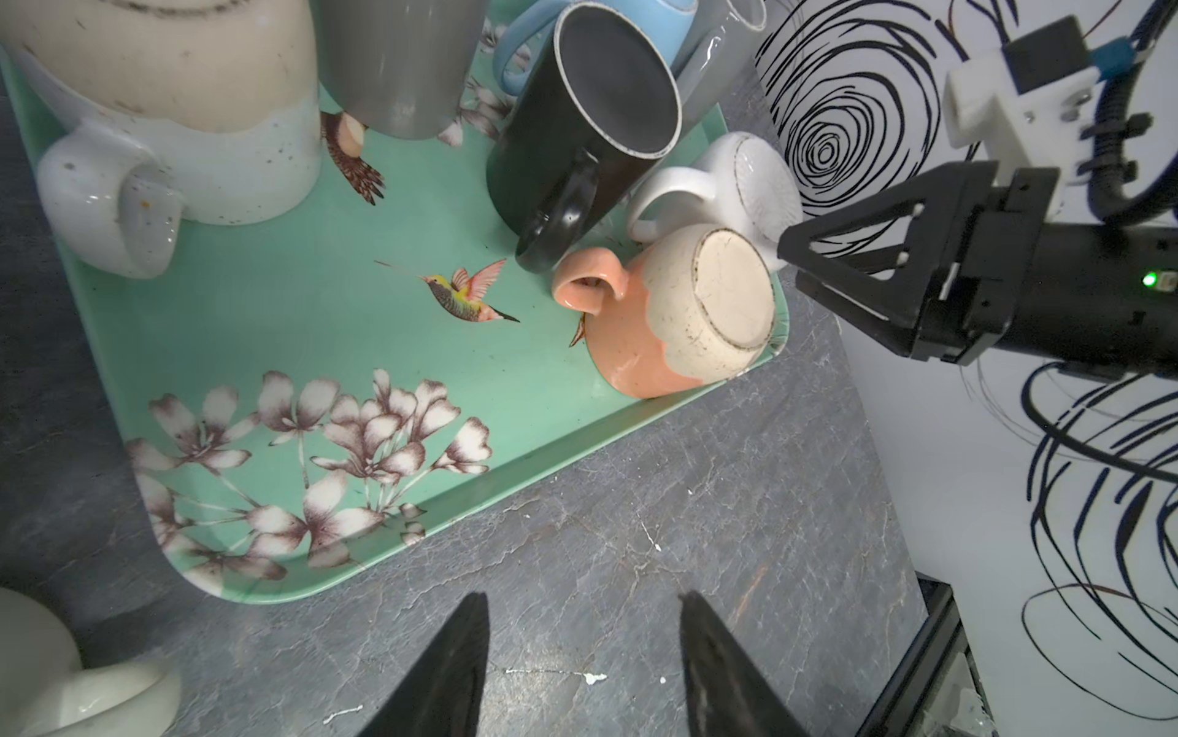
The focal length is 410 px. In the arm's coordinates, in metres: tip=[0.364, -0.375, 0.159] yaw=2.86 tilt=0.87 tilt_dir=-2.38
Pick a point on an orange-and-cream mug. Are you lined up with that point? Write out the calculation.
Orange-and-cream mug: pixel (675, 312)
Where the gripper would land if lowered straight down: (434, 543)
Offset right in the picture ≈ 0.094 m
Offset up in the picture ≈ 0.110 m
Picture right, in the arm's axes = (cos(yaw), sin(yaw)) = (cos(2.86), sin(2.86)) = (-0.961, 0.278)
Picture up, in the arm's axes = (-sin(yaw), cos(yaw)) = (-0.278, -0.961)
Move = offset right × picture right + offset up × picture up = 0.094 × (-0.961, 0.278) + 0.110 × (-0.278, -0.961) = (-0.121, -0.080) m
New position = tip + move = (0.364, -0.375) + (-0.121, -0.080) = (0.243, -0.455) m
Length of the move = √((-0.121)² + (-0.080)²) = 0.145 m
Lined up (within 0.02 m)? 0.145 ≥ 0.02, so no
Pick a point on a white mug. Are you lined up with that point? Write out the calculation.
White mug: pixel (758, 172)
Where the gripper would land if lowered straight down: (434, 543)
Offset right in the picture ≈ 0.168 m
Offset up in the picture ≈ 0.215 m
Picture right, in the arm's axes = (cos(yaw), sin(yaw)) = (cos(2.86), sin(2.86)) = (-0.961, 0.278)
Picture up, in the arm's axes = (-sin(yaw), cos(yaw)) = (-0.278, -0.961)
Move = offset right × picture right + offset up × picture up = 0.168 × (-0.961, 0.278) + 0.215 × (-0.278, -0.961) = (-0.221, -0.160) m
New position = tip + move = (0.364, -0.375) + (-0.221, -0.160) = (0.143, -0.535) m
Length of the move = √((-0.221)² + (-0.160)²) = 0.273 m
Lined up (within 0.02 m)? 0.273 ≥ 0.02, so no
